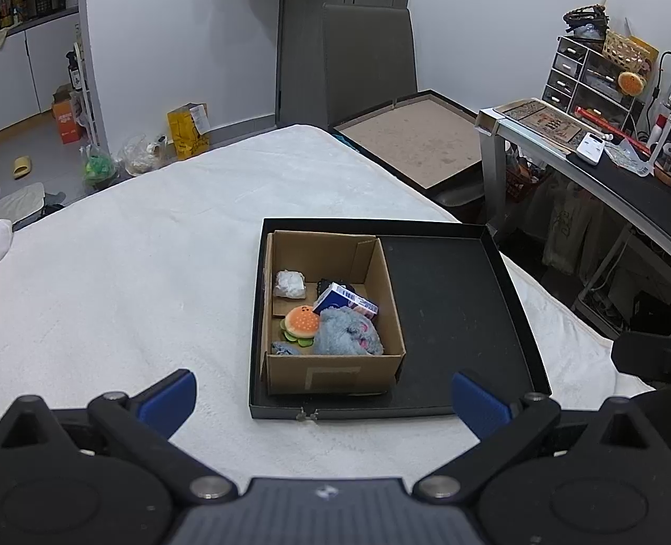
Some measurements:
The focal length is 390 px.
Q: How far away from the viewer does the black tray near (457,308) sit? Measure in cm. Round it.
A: 60 centimetres
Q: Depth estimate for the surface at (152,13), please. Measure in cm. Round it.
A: 122 centimetres
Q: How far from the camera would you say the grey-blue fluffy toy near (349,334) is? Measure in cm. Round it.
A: 45 centimetres
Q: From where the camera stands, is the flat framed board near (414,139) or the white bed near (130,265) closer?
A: the white bed
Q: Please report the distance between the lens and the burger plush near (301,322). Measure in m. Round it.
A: 0.51 metres
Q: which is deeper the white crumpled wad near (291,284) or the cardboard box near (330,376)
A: the white crumpled wad
